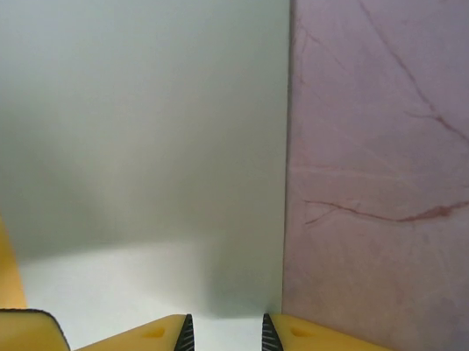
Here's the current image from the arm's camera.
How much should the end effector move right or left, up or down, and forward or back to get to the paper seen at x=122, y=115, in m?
The move that takes the tool tip to the paper, in its own frame, is 0.030 m left, 0.051 m up and 0.032 m forward.
